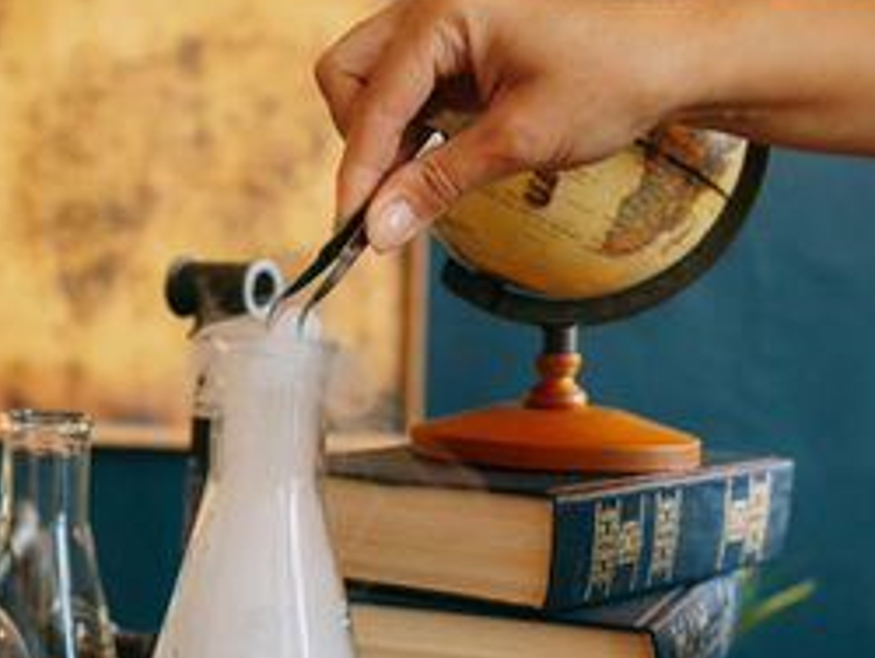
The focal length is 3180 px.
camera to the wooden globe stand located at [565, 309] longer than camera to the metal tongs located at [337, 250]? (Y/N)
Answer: Y
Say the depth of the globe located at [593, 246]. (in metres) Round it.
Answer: around 1.20 m
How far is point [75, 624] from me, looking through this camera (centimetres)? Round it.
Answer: around 119 cm
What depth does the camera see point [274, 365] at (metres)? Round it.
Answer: around 1.04 m
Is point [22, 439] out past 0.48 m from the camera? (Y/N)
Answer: Y
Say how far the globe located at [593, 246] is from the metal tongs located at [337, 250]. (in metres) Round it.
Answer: around 0.17 m
